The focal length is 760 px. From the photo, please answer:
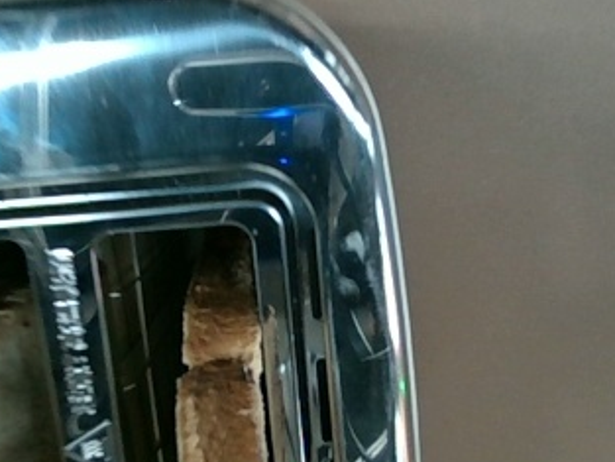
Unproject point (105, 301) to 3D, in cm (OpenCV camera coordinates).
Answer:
(-4.7, 1.7, 17.6)

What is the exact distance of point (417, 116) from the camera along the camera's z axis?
13.43 inches

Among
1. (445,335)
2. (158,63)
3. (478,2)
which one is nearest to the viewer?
(158,63)

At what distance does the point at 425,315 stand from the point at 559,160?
0.09m

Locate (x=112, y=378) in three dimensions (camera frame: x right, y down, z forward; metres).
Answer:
(-0.046, 0.035, 0.180)

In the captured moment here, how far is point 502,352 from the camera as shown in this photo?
0.37 m

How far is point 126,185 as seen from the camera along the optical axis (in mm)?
164

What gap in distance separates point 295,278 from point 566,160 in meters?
0.21

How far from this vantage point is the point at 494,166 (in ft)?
1.13

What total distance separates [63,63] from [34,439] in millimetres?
98

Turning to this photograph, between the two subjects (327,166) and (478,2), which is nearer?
(327,166)

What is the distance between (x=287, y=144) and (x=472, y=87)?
19.7cm

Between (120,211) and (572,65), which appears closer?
(120,211)

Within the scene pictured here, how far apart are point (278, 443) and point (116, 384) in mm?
41

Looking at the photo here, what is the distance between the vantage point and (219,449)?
0.16 m

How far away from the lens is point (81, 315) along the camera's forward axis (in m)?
0.17

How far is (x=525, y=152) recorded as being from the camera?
34.4 centimetres

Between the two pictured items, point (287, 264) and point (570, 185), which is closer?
point (287, 264)

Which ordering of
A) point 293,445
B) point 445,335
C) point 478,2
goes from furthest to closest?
point 445,335 → point 478,2 → point 293,445

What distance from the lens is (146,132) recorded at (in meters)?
0.16

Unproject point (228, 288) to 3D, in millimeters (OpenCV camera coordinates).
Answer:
(-19, 13, 178)

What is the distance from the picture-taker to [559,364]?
36.7 centimetres

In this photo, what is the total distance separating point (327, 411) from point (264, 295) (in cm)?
3.2
